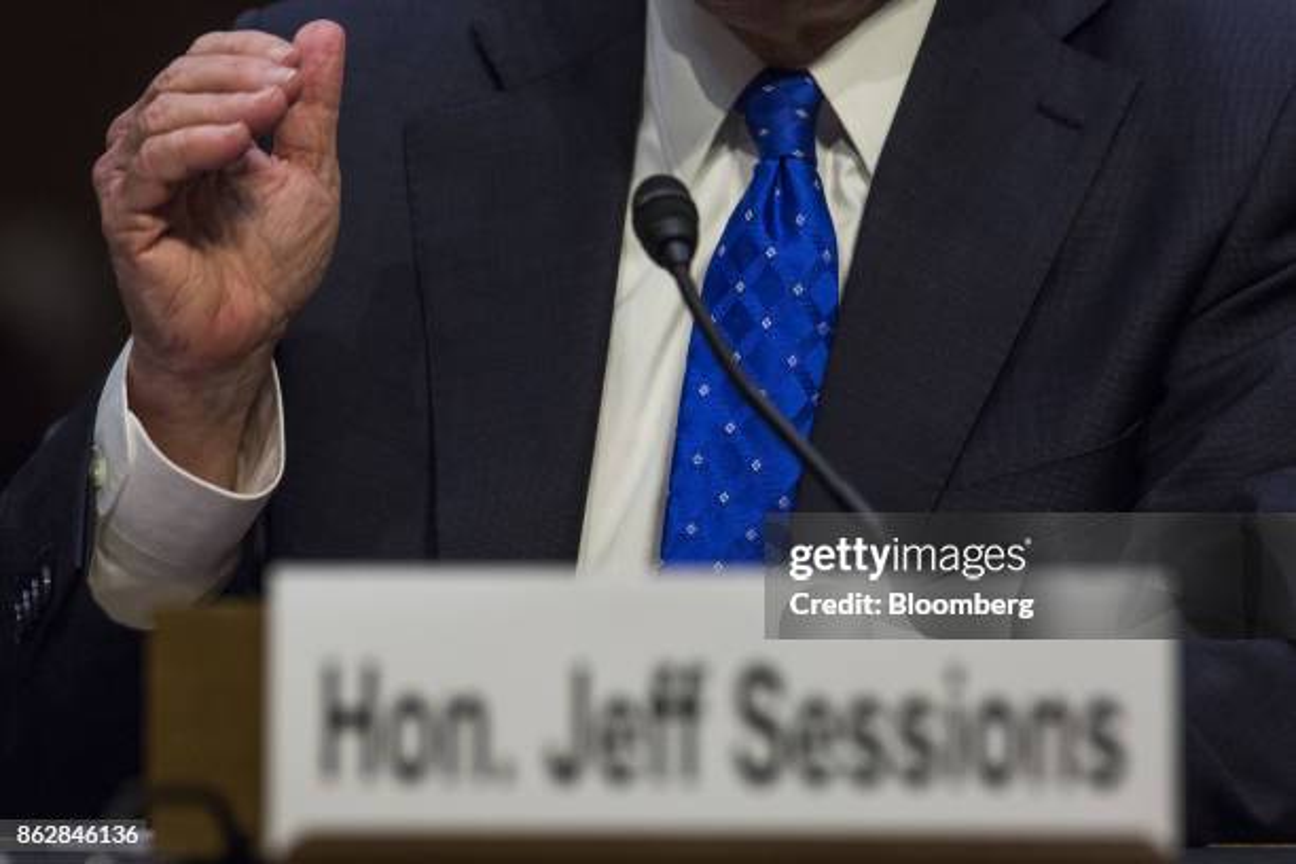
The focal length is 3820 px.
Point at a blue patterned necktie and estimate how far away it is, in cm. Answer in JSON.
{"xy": [763, 337], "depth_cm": 173.7}
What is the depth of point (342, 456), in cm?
177.8
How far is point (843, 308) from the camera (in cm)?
174.4
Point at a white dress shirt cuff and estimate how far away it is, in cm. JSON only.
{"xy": [172, 509], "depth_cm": 170.0}
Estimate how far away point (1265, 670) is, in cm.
164.1
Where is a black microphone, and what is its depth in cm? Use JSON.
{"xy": [674, 255], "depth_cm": 152.4}
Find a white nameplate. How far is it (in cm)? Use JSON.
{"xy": [693, 721], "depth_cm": 117.3}
